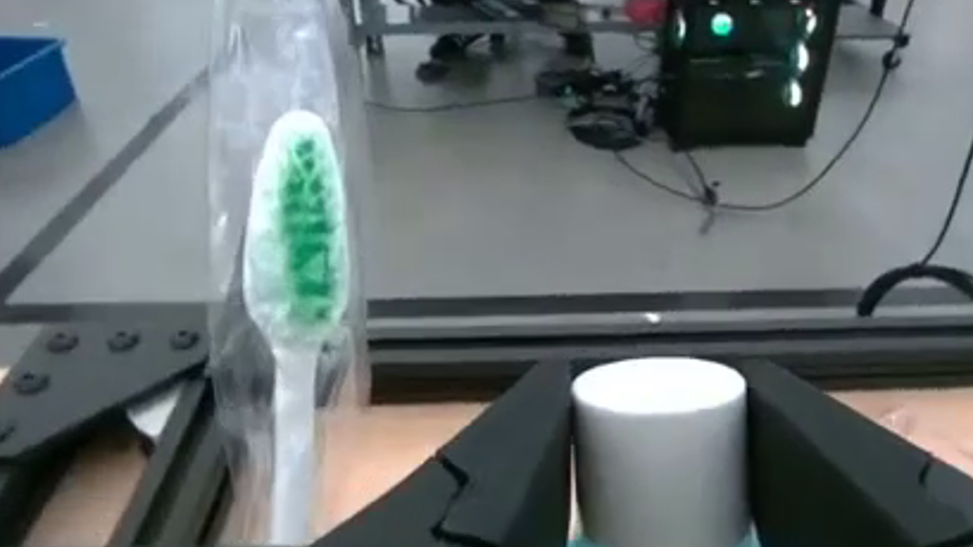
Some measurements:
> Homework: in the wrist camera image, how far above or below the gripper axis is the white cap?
The white cap is 0.4 centimetres down.
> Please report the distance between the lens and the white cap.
The white cap sits about 9.2 centimetres away.
